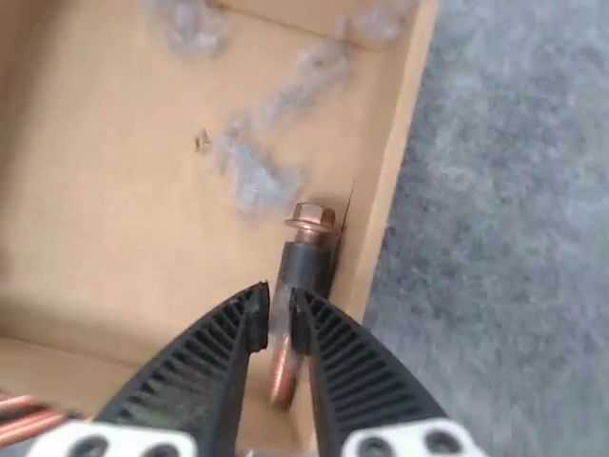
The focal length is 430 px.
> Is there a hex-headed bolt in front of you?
Yes, a hex-headed bolt is in view.
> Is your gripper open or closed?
Slightly open.
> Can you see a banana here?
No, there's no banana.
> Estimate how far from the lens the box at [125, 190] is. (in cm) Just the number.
20.6
